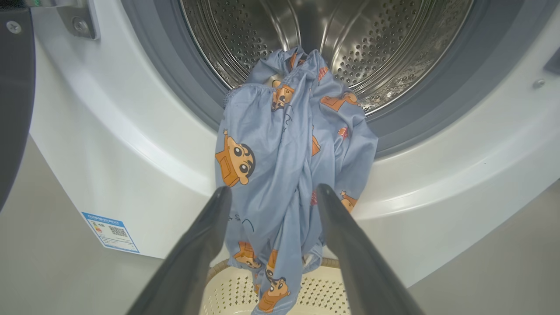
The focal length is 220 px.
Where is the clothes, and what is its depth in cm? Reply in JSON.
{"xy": [280, 153], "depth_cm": 21.5}
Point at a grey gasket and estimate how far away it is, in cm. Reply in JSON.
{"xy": [175, 78], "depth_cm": 20.7}
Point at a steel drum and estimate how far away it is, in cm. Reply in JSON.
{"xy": [327, 31], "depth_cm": 47.3}
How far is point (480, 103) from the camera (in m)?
0.196
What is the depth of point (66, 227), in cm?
37.4
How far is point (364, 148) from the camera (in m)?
0.229
